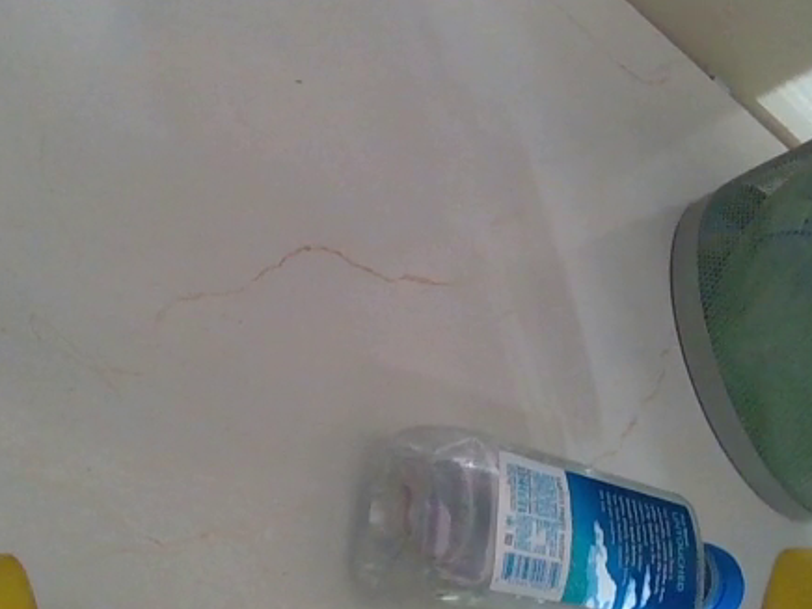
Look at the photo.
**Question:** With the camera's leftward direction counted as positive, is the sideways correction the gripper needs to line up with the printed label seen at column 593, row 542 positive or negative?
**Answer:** Negative.

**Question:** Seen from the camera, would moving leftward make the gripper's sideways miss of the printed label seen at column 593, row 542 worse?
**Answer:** Yes.

